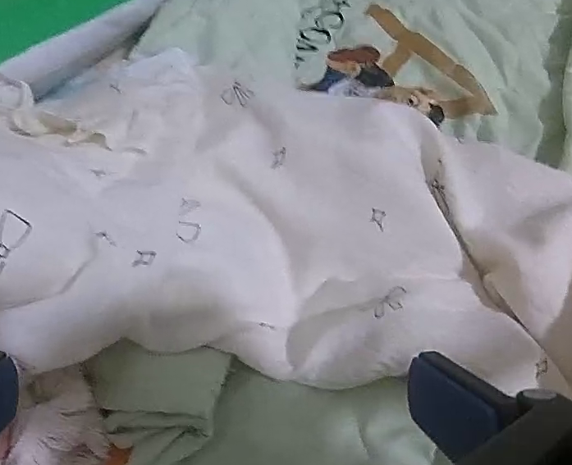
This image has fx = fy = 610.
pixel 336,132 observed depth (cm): 37
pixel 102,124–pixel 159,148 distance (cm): 4
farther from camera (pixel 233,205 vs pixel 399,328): pixel 233,205
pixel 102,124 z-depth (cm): 34
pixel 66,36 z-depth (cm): 43
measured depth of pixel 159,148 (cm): 34
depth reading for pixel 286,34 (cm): 46
